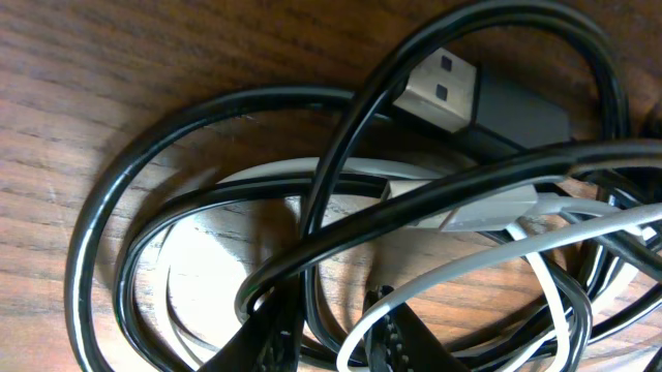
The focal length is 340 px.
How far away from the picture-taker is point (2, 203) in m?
0.07

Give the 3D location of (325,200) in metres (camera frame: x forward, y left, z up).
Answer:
(0.067, 0.002, -0.003)

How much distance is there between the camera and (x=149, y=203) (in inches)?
2.77

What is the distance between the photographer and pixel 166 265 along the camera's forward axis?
8.1 centimetres

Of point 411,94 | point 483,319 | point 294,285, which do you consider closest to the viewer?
point 411,94

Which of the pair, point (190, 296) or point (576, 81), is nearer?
point (576, 81)

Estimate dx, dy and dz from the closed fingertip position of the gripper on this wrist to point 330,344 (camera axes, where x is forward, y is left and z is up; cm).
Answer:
(0.4, 0.0, -1.3)

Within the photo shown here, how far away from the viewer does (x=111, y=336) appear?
9.6 centimetres

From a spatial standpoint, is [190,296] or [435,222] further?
[190,296]

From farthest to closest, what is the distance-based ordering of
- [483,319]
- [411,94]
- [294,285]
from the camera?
[483,319] > [294,285] > [411,94]

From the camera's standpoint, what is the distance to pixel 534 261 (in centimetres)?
9.0

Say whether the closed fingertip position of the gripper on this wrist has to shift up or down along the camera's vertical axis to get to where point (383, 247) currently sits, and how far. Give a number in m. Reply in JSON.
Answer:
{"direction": "up", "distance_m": 0.018}

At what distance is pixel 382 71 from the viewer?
5.7cm

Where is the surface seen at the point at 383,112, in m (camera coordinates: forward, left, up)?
(0.061, -0.009, 0.014)

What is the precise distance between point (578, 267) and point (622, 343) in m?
0.08

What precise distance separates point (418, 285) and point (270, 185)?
3.8cm

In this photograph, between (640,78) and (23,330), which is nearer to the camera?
(640,78)

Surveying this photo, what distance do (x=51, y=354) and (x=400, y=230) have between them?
0.11 m

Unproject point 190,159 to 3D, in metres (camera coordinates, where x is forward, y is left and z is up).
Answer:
(0.066, 0.028, 0.005)

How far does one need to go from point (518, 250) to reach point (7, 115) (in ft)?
0.30

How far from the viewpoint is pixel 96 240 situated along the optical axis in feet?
0.24

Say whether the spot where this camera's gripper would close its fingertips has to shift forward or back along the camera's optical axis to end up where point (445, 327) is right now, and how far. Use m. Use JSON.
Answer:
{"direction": "forward", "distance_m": 0.021}

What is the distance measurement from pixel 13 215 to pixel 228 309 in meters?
0.05

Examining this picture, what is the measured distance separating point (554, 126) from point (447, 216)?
3.0 cm

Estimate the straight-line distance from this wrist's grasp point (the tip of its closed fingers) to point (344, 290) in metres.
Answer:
0.006

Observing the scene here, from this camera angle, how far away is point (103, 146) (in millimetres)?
62

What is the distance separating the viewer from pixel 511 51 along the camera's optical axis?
0.06m
